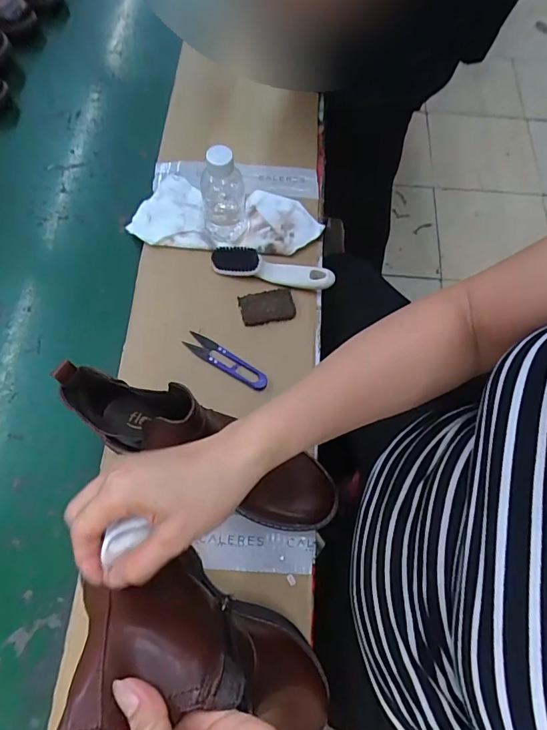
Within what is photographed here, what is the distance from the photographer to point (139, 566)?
275 mm

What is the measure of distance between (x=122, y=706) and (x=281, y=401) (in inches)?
7.49

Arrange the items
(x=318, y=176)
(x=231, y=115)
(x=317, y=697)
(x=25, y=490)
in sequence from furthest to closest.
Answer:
(x=231, y=115) > (x=318, y=176) > (x=25, y=490) > (x=317, y=697)

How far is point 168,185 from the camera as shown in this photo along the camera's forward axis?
66.5 cm

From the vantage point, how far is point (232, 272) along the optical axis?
611 millimetres

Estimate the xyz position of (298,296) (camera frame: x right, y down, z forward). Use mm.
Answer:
(33, -91, 612)

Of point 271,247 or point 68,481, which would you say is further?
point 271,247

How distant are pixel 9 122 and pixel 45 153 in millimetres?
110

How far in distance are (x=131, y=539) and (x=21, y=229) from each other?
58.9 cm

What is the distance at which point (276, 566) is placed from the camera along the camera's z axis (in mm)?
501

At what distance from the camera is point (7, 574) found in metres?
0.512

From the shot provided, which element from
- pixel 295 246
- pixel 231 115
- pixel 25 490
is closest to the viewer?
pixel 25 490

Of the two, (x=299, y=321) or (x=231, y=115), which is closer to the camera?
(x=299, y=321)

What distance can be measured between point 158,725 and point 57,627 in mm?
321

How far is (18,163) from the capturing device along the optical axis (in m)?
0.750

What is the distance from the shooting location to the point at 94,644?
268 millimetres

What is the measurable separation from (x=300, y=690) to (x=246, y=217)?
54.7 centimetres

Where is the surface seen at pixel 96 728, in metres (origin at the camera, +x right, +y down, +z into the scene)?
(-0.089, 0.182, 0.230)

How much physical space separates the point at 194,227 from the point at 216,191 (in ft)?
0.292

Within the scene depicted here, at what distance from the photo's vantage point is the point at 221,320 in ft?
1.961

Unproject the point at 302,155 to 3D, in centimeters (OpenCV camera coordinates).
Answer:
(6.0, -42.9, 94.2)

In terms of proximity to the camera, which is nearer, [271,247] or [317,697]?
[317,697]

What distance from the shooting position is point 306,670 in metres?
0.400
